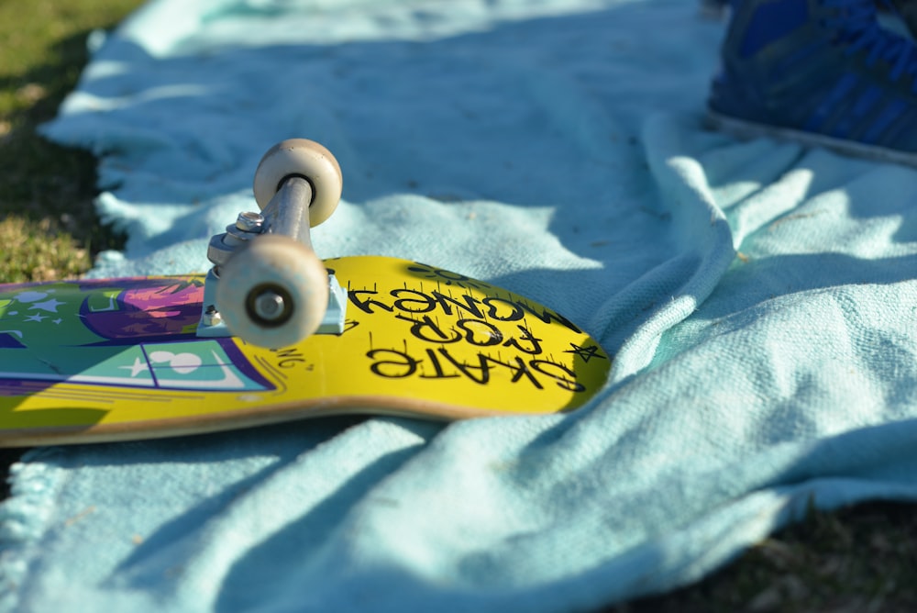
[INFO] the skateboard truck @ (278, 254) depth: 0.637 m.
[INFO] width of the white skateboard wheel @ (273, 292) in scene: 0.053 m.
